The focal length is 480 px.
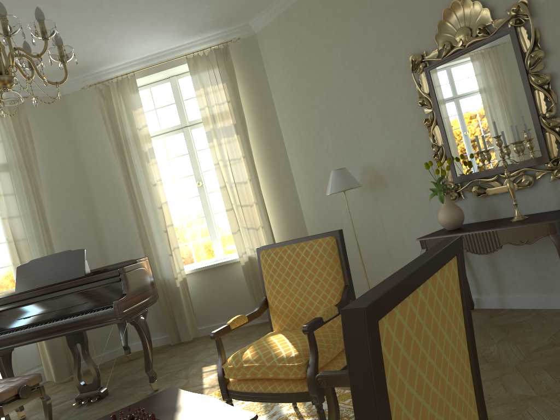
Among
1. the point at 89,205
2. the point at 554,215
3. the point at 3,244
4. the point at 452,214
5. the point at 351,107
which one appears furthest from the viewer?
the point at 89,205

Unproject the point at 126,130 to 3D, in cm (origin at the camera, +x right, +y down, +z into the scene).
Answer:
(-194, -100, 611)

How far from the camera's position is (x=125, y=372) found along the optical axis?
17.6 ft

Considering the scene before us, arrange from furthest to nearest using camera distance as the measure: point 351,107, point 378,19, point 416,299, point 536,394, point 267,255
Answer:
point 351,107, point 378,19, point 267,255, point 536,394, point 416,299

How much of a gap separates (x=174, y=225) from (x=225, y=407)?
4.58 m

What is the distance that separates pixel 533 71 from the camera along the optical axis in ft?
11.7

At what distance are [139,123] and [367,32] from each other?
298 centimetres

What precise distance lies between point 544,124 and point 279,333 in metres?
2.46

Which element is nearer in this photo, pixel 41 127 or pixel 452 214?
pixel 452 214

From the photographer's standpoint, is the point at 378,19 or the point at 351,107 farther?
the point at 351,107

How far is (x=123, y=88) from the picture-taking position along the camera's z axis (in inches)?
239

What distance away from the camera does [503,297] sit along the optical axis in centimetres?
412

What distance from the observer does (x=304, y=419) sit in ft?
9.76

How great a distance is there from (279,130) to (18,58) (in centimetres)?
383

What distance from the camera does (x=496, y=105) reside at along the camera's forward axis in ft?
12.5

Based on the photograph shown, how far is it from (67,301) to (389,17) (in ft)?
12.8

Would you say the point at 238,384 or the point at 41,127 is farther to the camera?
the point at 41,127

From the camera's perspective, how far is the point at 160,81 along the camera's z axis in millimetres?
6501

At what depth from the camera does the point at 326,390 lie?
166 centimetres

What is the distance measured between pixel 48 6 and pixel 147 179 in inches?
88.9

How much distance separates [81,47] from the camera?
538 centimetres

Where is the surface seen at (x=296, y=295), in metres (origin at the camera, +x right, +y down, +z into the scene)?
(0.10, 0.53, 3.00)

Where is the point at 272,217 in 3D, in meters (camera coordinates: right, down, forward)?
(-0.10, 0.10, 6.05)
